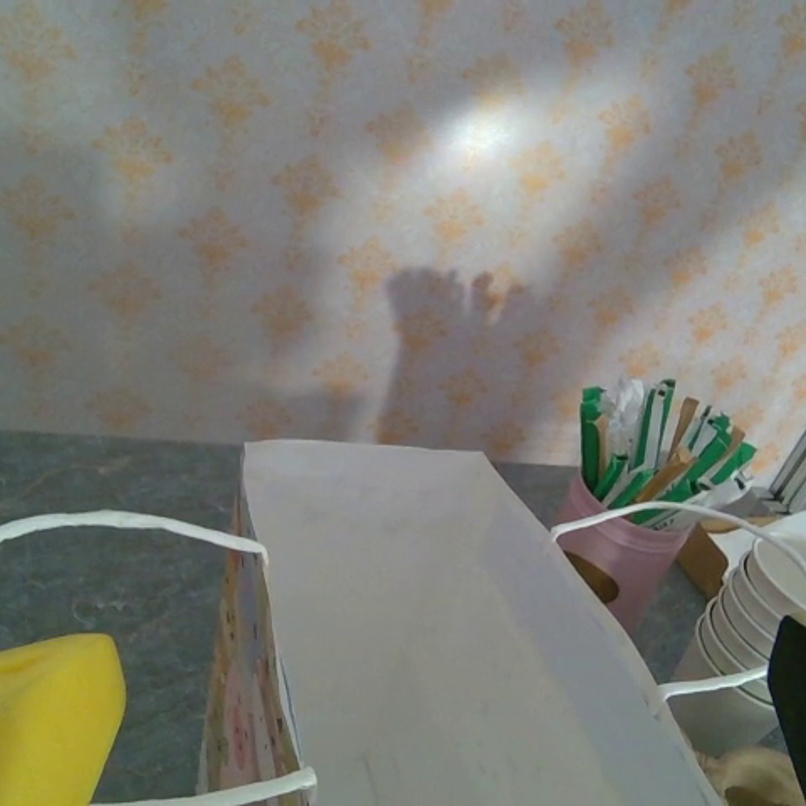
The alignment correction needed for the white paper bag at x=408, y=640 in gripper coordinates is 2.0cm left and 21.7cm down.
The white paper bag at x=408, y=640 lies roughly 30.6cm from the fingertips.
